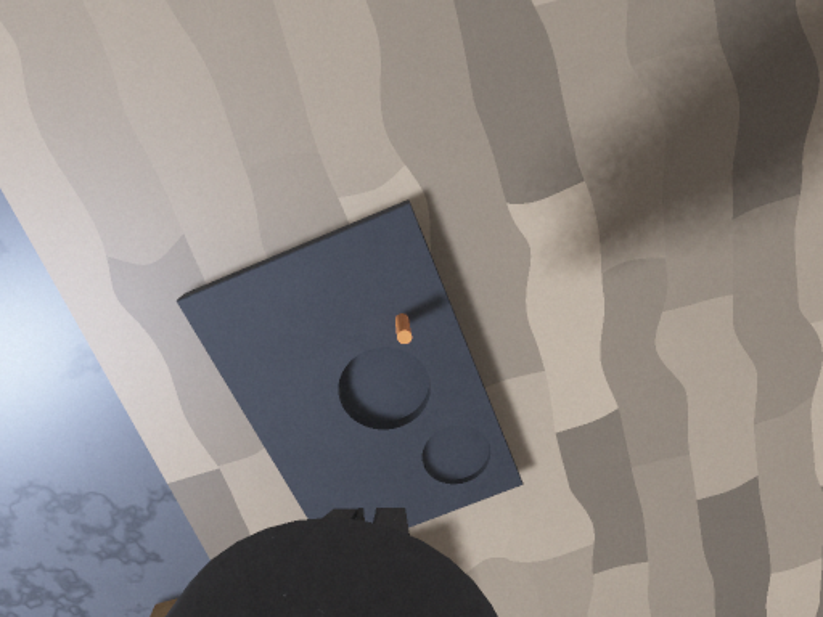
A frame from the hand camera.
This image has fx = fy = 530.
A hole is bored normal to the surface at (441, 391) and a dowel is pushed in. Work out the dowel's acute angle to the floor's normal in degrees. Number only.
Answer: 0
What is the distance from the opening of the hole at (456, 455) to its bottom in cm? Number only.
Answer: 0.4
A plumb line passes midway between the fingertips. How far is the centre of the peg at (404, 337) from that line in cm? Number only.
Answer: 2.6
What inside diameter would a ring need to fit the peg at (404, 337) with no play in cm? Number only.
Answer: 0.6
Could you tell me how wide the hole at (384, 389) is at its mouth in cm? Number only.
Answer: 4.2
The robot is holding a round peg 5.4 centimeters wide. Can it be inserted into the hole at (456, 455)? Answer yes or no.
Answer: no
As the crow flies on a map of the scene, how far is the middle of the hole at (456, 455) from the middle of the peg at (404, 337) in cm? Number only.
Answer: 7.5
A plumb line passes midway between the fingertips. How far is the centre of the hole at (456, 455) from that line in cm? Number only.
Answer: 6.3
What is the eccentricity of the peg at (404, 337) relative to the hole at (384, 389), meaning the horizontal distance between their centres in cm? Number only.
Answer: 3.5
